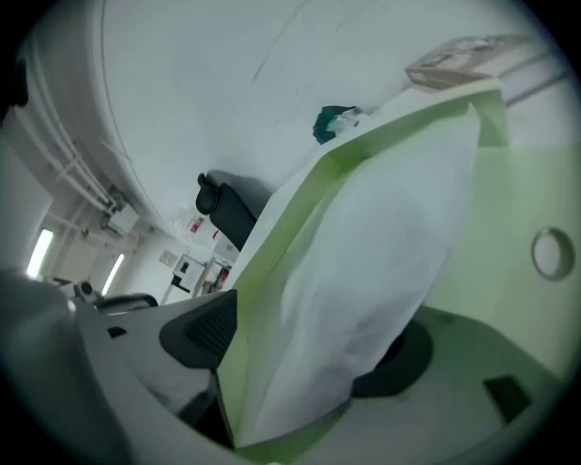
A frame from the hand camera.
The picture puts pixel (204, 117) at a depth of 43.0 centimeters.
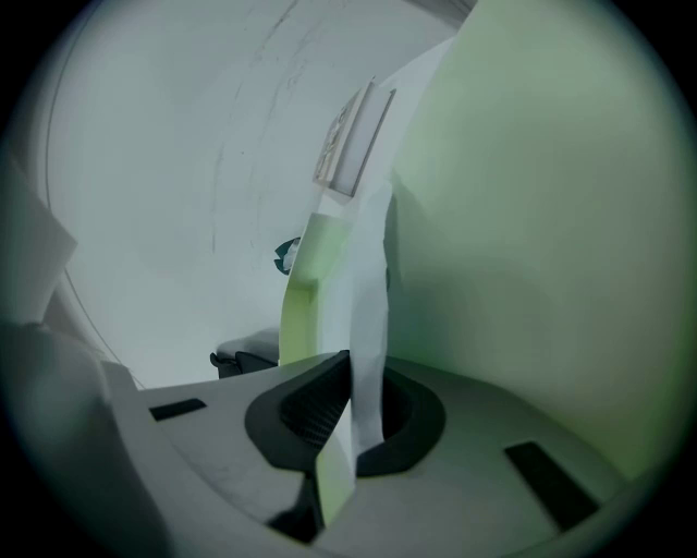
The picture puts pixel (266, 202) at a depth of 43.7 centimeters.
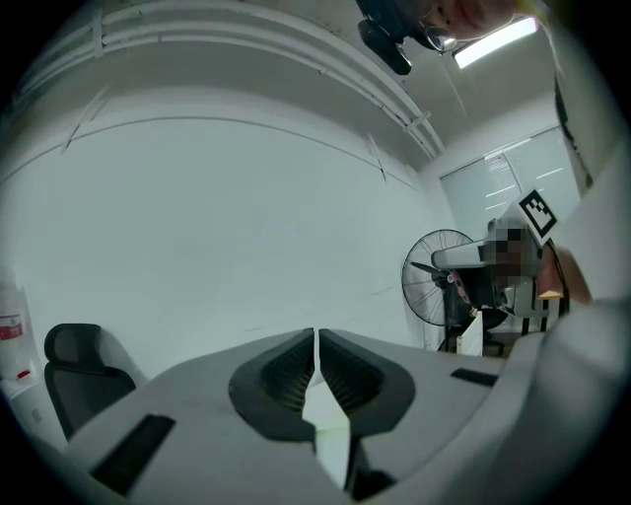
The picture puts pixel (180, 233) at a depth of 45.2 centimeters.
